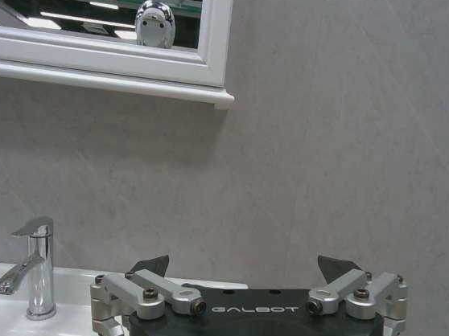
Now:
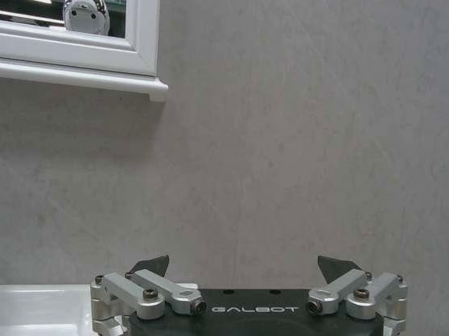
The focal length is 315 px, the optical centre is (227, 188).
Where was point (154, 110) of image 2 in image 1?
[217, 118]
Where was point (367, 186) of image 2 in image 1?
[427, 201]
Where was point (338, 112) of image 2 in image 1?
[400, 123]
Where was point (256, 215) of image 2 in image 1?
[309, 222]
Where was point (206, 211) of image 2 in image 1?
[260, 216]
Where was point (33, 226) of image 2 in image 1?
[105, 219]
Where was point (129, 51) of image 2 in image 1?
[200, 65]
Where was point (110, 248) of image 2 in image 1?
[170, 244]
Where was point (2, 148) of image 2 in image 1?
[84, 148]
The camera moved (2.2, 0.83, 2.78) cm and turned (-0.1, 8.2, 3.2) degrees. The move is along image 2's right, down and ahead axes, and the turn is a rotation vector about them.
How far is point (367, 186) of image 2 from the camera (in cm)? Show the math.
Same point in image 1: (427, 201)
Lens distortion: small
Corrected for the turn = (427, 201) rotated by (0.1, -8.2, -3.2) degrees = (369, 190)
Disparity in y = 190 - 186 = 4 px, too small to triangulate
Estimated depth: about 72.2 cm
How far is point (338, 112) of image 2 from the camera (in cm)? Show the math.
Same point in image 1: (400, 123)
Lens distortion: small
Corrected for the turn = (400, 123) rotated by (0.1, -8.2, -3.2) degrees = (342, 119)
Disparity in y = 119 - 112 = 7 px, too small to triangulate
Estimated depth: about 68.1 cm
